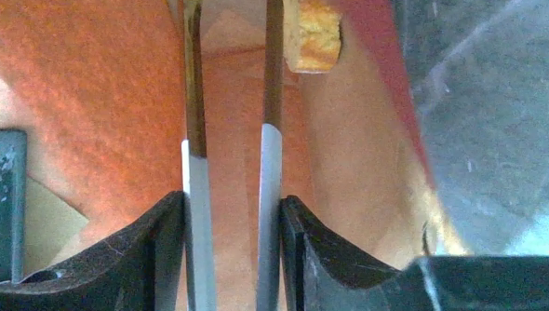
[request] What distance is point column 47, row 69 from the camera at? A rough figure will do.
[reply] 177 millimeters
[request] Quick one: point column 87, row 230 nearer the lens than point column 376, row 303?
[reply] no
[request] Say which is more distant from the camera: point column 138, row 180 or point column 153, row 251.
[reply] point column 138, row 180
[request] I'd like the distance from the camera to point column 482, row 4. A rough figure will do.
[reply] 146 millimeters
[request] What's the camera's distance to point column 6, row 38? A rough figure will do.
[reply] 161 millimeters
